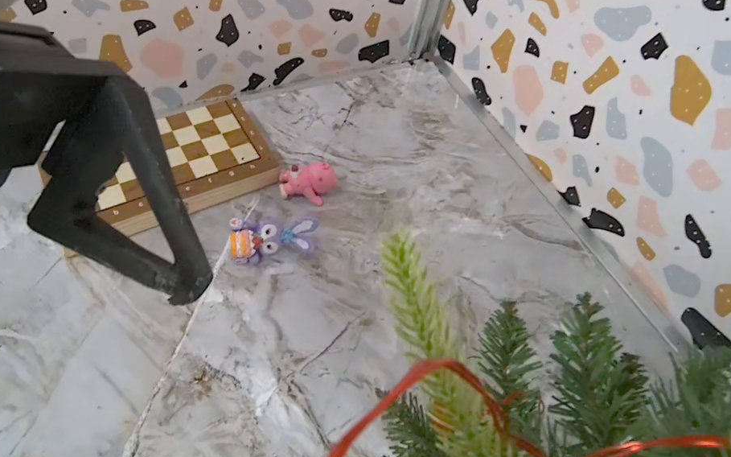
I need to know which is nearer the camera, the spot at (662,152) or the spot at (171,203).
spot at (171,203)
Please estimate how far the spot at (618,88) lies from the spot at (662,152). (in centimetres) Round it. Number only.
8
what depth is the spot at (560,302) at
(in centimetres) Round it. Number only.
61
